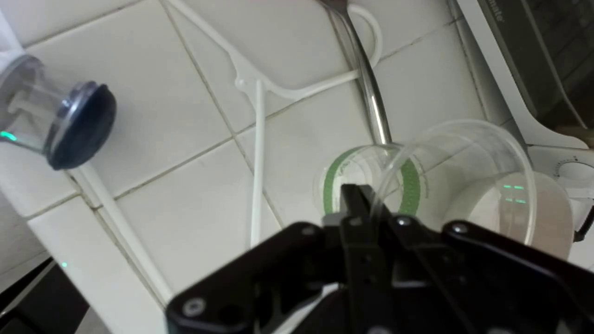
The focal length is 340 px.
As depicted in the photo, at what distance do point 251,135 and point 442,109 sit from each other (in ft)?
0.593

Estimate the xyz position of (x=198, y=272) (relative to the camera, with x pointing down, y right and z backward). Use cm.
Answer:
(8.4, -7.9, -27.1)

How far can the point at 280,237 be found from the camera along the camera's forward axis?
116mm

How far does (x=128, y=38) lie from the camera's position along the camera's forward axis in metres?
0.232

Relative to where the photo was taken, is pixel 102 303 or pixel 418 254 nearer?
pixel 418 254

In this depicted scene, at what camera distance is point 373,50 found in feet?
0.944

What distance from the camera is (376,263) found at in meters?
0.095

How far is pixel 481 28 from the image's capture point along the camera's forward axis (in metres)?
0.282

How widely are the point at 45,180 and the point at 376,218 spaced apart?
222mm

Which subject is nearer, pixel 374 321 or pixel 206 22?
pixel 374 321

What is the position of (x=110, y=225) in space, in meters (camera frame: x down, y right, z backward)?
(0.042, -0.136, -0.246)

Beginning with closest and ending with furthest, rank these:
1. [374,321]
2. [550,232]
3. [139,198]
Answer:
[374,321]
[139,198]
[550,232]

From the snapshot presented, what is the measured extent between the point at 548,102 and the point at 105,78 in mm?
345

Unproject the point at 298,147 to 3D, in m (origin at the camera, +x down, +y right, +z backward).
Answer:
(-0.016, 0.000, -0.281)

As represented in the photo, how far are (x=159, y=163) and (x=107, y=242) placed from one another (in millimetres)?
68

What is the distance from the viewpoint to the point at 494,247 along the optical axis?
0.109 meters

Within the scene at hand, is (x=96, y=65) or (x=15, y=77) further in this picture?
(x=96, y=65)

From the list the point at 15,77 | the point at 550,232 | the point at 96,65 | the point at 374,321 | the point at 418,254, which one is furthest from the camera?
the point at 550,232

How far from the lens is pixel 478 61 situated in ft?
1.058

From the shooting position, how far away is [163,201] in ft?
0.834

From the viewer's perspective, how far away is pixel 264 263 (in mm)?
102

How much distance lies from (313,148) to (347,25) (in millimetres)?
102

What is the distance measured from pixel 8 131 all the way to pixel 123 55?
8.4 cm
